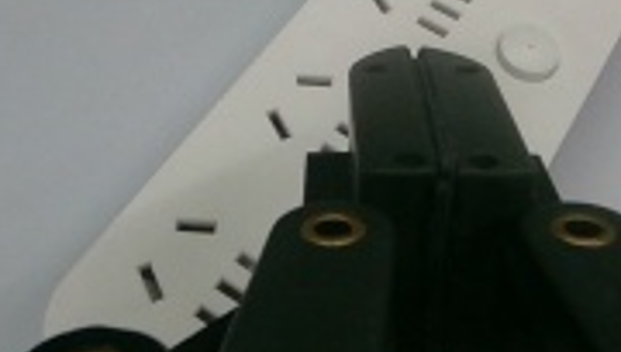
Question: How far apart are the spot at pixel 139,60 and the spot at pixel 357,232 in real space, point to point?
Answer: 14.5 cm

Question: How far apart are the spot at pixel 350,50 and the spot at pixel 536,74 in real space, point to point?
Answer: 4.4 cm

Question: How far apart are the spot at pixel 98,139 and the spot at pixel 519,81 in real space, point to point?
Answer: 10.6 cm

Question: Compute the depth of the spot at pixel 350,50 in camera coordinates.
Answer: 17.4 cm

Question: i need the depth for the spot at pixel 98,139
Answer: 19.5 cm

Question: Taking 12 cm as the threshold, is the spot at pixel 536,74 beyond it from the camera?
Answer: Yes

